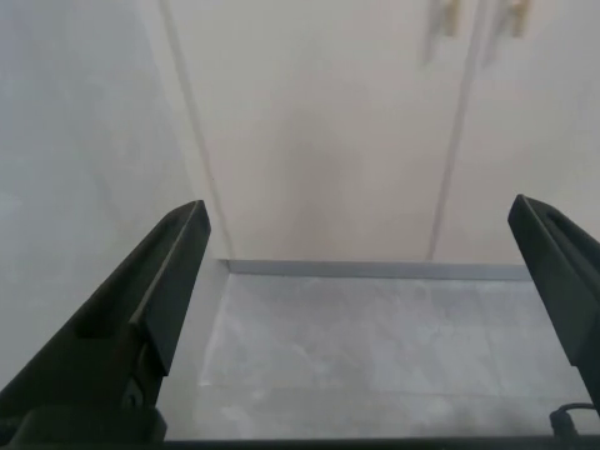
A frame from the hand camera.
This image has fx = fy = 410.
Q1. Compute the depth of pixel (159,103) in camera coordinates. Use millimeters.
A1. Around 559 millimeters.

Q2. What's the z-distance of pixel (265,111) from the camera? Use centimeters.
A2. Pixel (265,111) sits about 57.1 centimeters away.

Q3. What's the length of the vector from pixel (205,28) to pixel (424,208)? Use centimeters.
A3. I get 41.0 centimeters.

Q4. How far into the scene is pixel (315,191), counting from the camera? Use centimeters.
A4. 65.1 centimeters or so.

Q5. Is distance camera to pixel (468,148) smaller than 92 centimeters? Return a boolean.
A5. True

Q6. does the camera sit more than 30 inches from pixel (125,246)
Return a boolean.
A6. False

